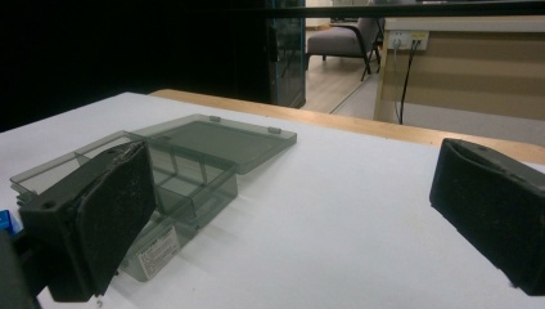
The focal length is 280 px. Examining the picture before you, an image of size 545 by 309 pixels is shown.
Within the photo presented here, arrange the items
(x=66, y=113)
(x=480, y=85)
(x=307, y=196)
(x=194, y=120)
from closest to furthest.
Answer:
(x=307, y=196) → (x=194, y=120) → (x=66, y=113) → (x=480, y=85)

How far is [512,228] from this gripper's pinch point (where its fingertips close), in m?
0.068

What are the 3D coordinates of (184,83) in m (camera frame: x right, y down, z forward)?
(-0.414, -0.336, 1.320)

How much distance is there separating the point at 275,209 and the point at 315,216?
4.1cm

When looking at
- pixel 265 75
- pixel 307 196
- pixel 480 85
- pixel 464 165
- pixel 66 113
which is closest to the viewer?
pixel 464 165

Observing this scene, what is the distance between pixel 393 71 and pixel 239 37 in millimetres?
813

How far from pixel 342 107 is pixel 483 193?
2.401m

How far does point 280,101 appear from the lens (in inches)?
73.52

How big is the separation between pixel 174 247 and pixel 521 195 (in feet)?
0.758

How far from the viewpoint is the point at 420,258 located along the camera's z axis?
0.706 feet

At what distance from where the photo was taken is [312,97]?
8.824 feet

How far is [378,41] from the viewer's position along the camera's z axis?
130.67 inches

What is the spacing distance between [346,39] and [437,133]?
299.8cm

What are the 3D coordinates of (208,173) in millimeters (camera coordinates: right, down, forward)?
(-71, 21, 314)

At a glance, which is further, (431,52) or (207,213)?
(431,52)

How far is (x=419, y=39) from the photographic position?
1.267 meters

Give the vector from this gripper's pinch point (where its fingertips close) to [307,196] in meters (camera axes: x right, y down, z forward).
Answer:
(0.029, 0.038, 0.184)

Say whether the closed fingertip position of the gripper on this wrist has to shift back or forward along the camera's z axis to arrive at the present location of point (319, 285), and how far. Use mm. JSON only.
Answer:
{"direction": "forward", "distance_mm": 91}

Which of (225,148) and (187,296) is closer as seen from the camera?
(187,296)

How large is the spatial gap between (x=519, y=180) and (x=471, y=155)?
0.013 metres

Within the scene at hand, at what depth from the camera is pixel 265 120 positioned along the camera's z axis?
488 mm

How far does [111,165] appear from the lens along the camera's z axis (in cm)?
6.9

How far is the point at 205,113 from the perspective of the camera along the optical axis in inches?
21.30

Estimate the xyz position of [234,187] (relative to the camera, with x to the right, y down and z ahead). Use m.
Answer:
(-0.039, 0.035, 0.293)

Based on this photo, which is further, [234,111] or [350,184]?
[234,111]

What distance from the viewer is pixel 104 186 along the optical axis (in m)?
0.064

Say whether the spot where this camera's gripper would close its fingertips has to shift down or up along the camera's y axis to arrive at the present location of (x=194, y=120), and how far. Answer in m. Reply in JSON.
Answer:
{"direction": "up", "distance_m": 0.065}
